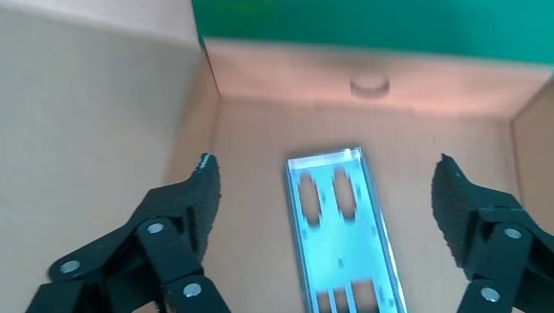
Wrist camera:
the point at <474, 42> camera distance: 24.5 cm
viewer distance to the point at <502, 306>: 8.3 cm
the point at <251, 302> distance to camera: 18.5 cm
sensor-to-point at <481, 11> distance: 25.6 cm
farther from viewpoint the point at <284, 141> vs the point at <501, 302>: the point at <284, 141>
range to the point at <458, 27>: 25.1 cm
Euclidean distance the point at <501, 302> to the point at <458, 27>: 21.1 cm
